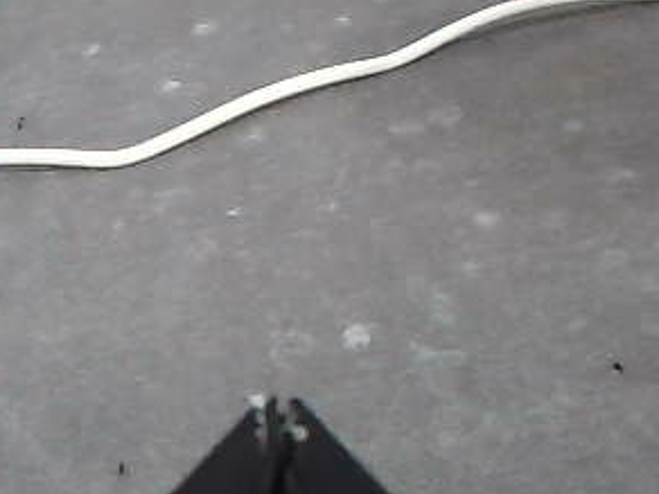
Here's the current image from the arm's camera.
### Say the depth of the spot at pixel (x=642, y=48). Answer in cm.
About 46.4 centimeters.

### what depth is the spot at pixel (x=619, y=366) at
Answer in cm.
I'd estimate 30.1 centimeters.

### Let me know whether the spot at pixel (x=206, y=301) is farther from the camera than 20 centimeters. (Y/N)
Y

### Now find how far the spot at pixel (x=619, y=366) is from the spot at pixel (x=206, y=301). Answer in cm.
About 13.9 centimeters apart.

